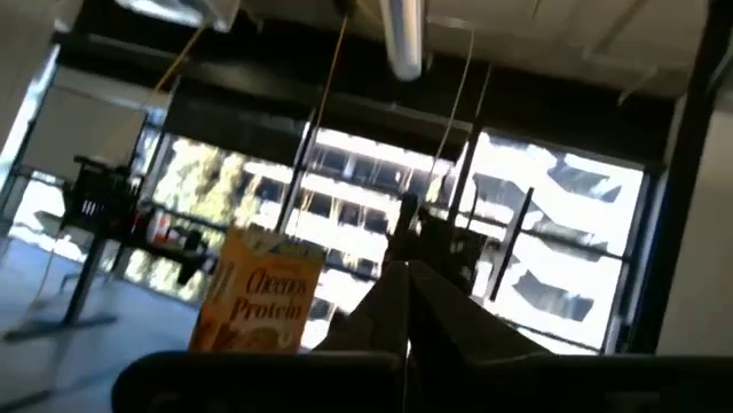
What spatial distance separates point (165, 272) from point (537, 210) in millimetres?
3967

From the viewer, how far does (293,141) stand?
13.366 feet

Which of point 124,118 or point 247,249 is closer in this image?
point 247,249

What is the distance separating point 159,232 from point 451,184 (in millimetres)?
2639

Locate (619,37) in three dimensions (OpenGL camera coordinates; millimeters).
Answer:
(1987, 1382, -2926)

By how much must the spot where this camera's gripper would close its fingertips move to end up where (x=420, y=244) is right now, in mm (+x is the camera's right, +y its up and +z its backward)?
(76, -39, -520)

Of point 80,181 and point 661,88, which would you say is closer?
point 80,181

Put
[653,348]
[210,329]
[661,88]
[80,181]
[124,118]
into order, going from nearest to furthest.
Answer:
[210,329], [653,348], [80,181], [661,88], [124,118]

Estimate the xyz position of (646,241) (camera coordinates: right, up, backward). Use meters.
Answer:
(2.513, -0.279, -3.335)

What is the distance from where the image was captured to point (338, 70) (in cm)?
400.4

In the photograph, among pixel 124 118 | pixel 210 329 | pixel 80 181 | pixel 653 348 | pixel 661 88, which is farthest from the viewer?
pixel 124 118

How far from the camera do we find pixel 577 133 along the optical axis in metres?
3.554

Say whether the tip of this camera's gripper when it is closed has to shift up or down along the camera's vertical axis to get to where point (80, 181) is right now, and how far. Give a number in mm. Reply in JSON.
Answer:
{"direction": "up", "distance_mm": 205}

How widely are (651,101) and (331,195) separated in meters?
3.240

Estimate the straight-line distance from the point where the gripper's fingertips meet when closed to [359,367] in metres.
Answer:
0.075

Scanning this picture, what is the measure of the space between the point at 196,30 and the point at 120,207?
2750mm

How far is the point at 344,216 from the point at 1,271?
10.276 feet

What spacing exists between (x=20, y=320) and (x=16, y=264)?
4.476 ft

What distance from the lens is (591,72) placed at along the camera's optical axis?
3398mm

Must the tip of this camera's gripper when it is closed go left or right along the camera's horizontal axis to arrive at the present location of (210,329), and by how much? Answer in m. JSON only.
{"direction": "left", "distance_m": 0.246}

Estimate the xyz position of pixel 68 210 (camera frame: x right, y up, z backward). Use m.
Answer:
(-1.948, 0.002, -2.366)

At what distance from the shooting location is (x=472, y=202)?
3712 millimetres

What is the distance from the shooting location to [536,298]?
353.2 centimetres

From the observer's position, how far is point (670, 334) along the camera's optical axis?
2.879 metres

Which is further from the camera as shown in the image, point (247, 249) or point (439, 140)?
point (439, 140)

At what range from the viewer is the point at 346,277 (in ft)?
12.635

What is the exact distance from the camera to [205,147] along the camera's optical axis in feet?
13.793
